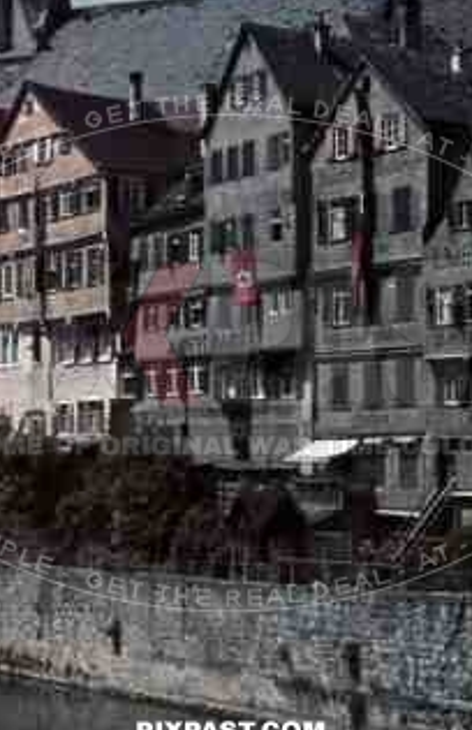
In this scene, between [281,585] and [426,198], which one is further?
[426,198]

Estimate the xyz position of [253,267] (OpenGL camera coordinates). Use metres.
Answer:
(0.61, 3.41, -74.08)

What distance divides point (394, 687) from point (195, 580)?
29.5 ft

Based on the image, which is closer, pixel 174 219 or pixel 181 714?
pixel 181 714

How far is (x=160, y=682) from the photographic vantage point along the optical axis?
60.3 metres

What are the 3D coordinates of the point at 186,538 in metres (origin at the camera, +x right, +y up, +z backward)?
(-1.54, -5.38, -65.47)

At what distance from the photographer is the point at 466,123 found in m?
69.2

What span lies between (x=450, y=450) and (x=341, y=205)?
9818 mm

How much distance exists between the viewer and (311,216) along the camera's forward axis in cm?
7249

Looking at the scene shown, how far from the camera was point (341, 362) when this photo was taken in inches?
2802

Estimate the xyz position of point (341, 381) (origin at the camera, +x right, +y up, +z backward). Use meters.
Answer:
(3.55, -0.55, -71.17)

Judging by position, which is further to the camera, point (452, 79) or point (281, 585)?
point (452, 79)

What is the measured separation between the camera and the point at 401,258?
68705 mm

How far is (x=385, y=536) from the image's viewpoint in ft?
220

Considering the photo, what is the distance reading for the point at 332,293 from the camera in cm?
7168

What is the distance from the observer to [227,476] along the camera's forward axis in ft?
240

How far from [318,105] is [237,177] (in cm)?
416

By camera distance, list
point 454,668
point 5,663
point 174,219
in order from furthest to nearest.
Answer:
point 174,219
point 5,663
point 454,668

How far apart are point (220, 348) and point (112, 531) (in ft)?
33.0

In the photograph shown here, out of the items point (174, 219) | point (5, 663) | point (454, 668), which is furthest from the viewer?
point (174, 219)

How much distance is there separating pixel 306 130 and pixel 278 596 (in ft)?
72.2

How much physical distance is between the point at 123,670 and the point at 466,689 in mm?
14747

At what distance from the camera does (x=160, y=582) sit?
61.0 metres
